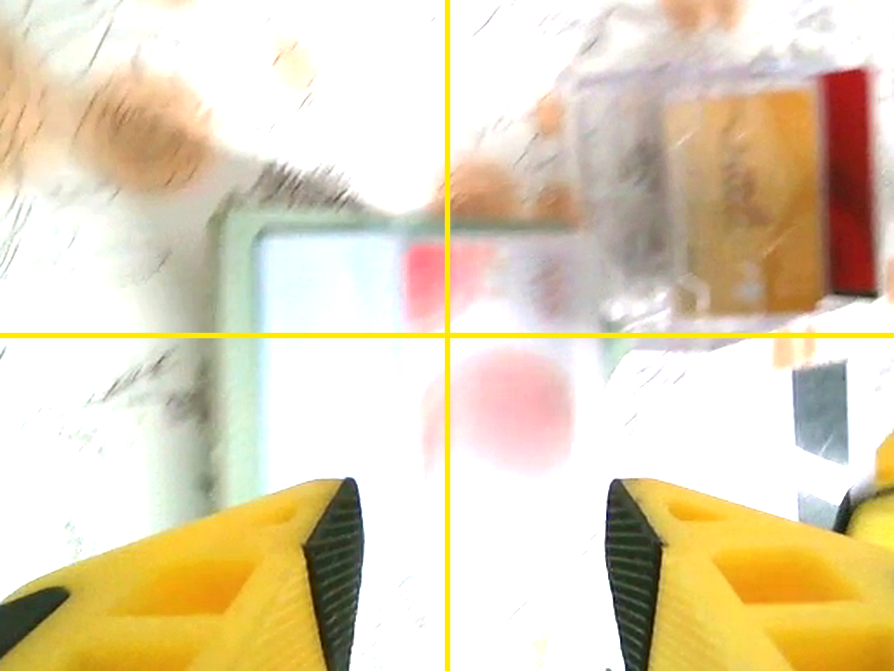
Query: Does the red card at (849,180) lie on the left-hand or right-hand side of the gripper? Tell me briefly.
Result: Looks like right.
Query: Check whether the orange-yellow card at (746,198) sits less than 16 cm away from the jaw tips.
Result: nope
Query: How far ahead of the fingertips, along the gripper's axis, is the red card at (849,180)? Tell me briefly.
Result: That'd be 17.8 cm.
